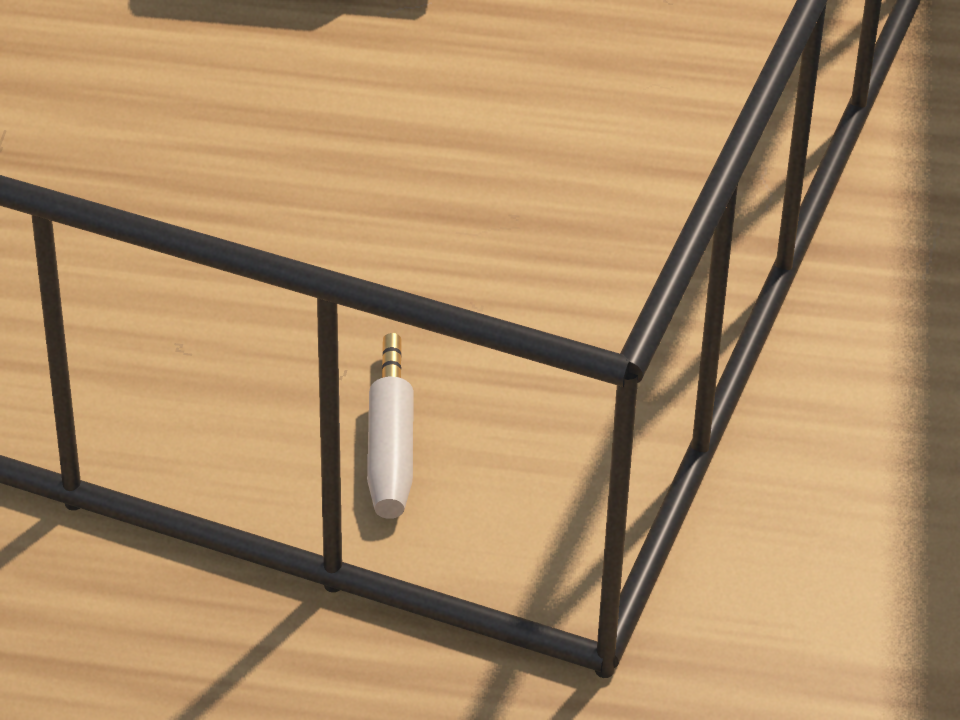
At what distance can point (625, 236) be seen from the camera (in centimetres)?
60.1

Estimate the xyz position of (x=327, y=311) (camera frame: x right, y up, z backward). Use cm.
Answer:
(-2.4, 0.8, -48.7)

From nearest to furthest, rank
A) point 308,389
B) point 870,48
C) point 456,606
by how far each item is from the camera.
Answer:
point 456,606 < point 308,389 < point 870,48

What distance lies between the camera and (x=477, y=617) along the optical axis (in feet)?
1.729

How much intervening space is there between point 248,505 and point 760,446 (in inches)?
3.71

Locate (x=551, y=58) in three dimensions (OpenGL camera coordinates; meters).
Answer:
(0.015, 0.063, -0.638)

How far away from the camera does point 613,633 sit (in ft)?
1.695

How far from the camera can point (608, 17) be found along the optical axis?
648 millimetres

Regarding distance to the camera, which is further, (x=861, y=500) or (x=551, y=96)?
(x=551, y=96)

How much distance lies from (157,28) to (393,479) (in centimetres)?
14.2

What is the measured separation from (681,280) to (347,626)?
0.093 meters

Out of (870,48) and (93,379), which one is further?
(870,48)

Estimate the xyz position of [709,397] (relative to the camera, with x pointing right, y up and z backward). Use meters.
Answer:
(0.041, -0.007, -0.544)

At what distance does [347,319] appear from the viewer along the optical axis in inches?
22.99

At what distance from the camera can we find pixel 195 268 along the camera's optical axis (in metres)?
0.593

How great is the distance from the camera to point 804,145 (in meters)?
0.565

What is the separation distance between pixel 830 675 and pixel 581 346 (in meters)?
0.089

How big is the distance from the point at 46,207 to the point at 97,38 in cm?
15.2

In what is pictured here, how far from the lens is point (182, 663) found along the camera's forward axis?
20.68 inches

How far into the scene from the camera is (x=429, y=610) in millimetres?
529

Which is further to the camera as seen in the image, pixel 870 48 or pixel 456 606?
pixel 870 48

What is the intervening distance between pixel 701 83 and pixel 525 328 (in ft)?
0.559

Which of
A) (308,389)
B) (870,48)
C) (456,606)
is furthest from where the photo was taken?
(870,48)
